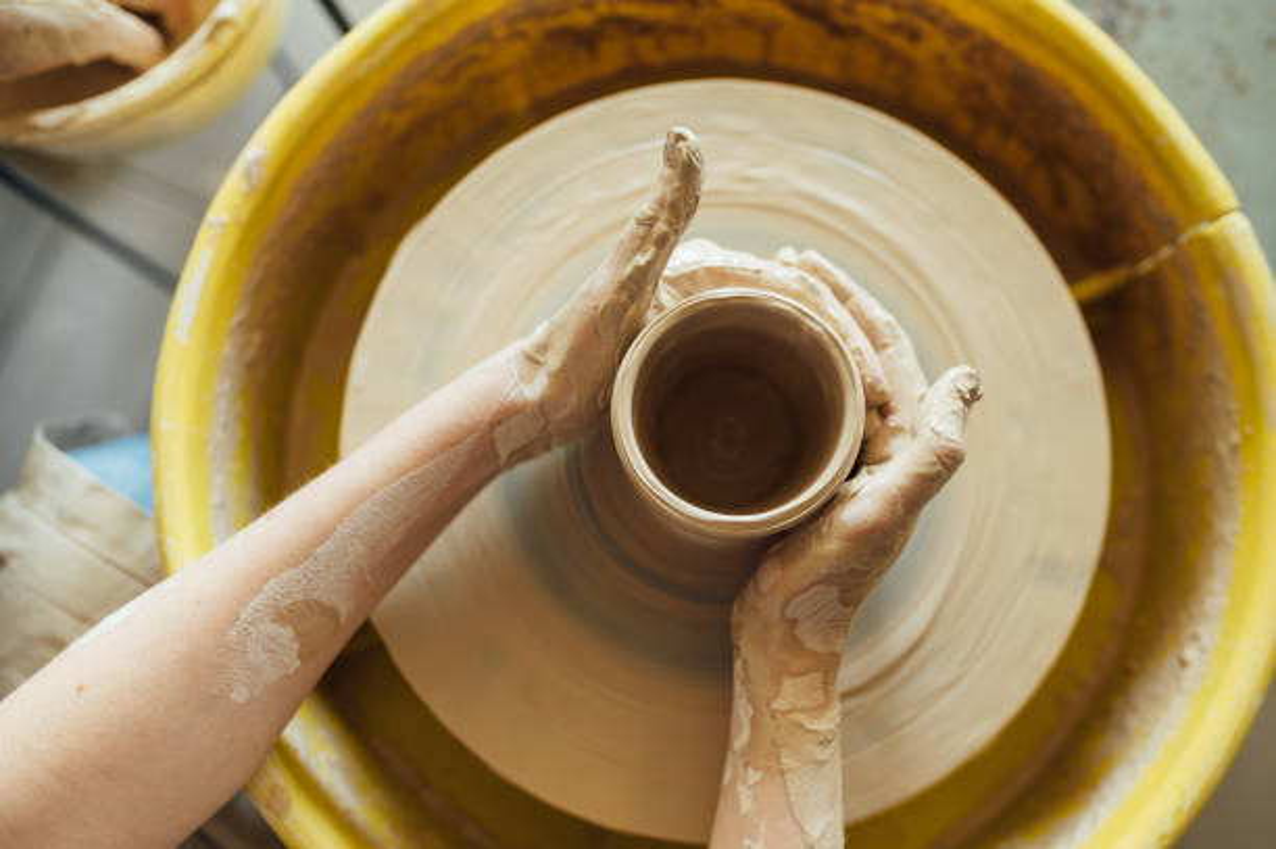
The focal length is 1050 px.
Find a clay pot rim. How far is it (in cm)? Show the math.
Position in the image: (737, 520)
Opposite edges: (611, 414), (862, 430)
Apparent span = √((862 - 611)² + (430 - 414)²) = 252 px
Physical span ≈ 9.2 cm
Distance from the camera = focal length × physical span / apparent span = 1050 × 9.2 / 252 = 38.3 cm
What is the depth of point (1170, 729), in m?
0.49
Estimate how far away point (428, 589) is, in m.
0.50
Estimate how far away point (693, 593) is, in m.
0.49
